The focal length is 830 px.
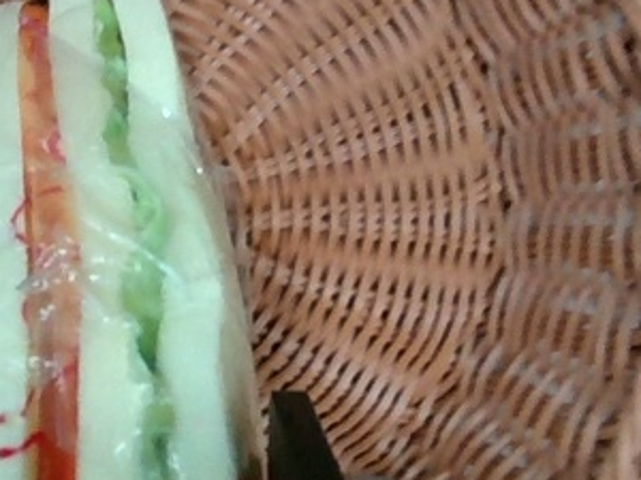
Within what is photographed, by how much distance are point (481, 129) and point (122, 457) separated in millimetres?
134

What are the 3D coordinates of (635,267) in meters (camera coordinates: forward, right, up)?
(0.209, 0.073, -0.006)

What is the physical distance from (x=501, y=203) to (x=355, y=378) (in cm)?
6.4

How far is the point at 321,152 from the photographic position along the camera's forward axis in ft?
0.766

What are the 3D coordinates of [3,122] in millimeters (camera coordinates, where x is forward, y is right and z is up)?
(167, -67, 25)

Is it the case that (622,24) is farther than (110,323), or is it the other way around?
(622,24)

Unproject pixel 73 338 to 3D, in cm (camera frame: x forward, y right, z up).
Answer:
(15.3, -4.6, -1.9)

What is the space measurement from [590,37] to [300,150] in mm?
79

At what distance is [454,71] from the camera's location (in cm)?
23.0

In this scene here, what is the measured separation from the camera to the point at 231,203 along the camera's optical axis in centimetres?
23.5

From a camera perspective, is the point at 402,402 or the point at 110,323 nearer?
the point at 110,323

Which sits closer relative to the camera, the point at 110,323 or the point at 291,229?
the point at 110,323

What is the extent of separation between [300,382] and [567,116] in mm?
103

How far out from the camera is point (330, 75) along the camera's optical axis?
0.228 m

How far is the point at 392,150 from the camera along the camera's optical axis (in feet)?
0.765

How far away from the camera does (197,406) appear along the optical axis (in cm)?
15.7

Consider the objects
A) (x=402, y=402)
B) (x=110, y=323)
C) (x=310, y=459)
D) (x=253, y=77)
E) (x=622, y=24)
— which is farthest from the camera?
(x=402, y=402)

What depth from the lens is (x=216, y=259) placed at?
164 mm

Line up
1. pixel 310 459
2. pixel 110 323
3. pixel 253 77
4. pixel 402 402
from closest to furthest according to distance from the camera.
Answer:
pixel 310 459 < pixel 110 323 < pixel 253 77 < pixel 402 402

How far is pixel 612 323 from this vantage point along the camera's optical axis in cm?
21.5

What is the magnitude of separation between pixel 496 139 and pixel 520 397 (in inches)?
2.70

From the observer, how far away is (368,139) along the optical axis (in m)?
0.232
